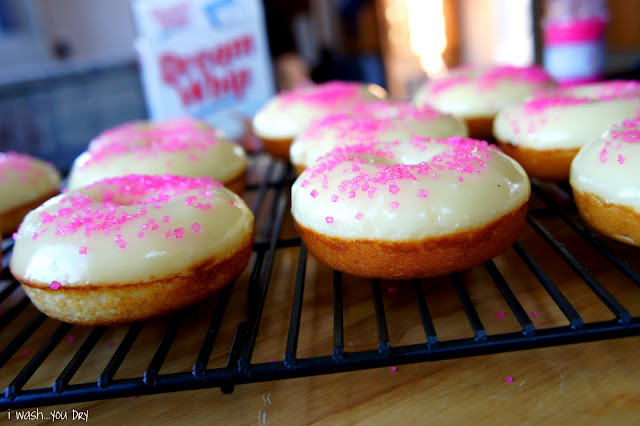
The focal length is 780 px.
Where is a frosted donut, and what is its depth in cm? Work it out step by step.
Location: (132, 247)
Edges: (12, 269), (252, 225)
Size in the image = √((252 - 12)² + (269 - 225)²) = 244 px
Real size ≈ 7.9 cm
Depth = focal length × real size / size in the image = 780 × 7.9 / 244 = 25.3 cm
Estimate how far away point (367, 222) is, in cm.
24.8
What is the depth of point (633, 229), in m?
0.249
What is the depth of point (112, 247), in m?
0.245
